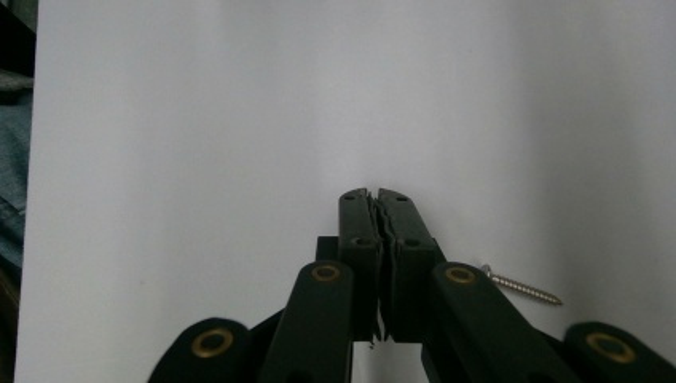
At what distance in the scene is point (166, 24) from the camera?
13.5 centimetres

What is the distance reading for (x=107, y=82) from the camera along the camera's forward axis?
0.133 metres

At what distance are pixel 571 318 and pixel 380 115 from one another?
0.282 feet

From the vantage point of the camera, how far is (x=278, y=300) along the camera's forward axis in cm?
11.2

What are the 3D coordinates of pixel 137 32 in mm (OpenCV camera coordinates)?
(-78, -63, 135)

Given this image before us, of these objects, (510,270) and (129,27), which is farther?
(129,27)

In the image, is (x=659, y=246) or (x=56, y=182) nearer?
(x=659, y=246)

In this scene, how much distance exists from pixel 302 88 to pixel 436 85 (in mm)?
47

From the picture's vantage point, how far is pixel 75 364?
0.115 meters

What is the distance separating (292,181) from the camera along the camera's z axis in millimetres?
118

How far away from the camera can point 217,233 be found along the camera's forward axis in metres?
0.118

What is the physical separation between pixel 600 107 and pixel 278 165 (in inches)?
4.26

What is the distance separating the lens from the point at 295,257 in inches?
4.48

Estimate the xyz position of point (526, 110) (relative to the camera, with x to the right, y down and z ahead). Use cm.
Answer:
(6.3, -2.7, 11.5)

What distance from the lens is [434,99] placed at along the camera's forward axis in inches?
4.67

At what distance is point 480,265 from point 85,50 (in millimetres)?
167

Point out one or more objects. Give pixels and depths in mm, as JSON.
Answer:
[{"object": "threaded metal screw", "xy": [520, 288], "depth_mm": 104}]
